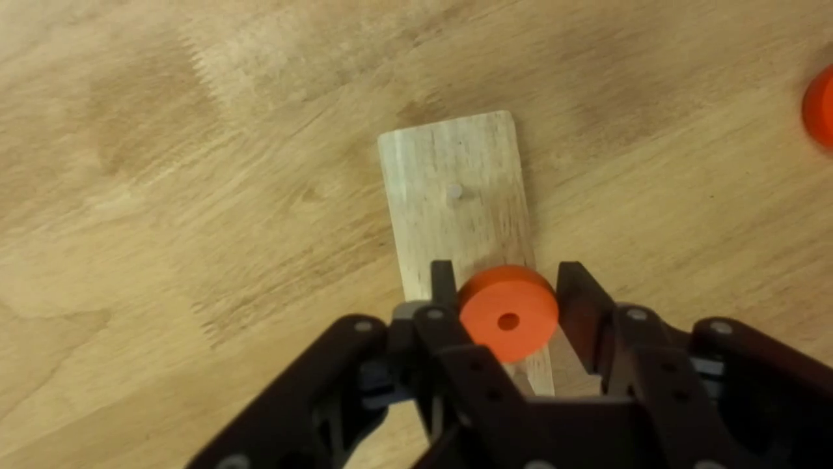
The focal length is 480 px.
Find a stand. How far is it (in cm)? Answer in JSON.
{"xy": [455, 240], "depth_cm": 18.5}
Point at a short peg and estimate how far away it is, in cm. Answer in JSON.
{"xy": [453, 192], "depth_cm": 18.2}
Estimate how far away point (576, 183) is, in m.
0.199
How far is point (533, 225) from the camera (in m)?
0.201
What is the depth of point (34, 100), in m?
0.203
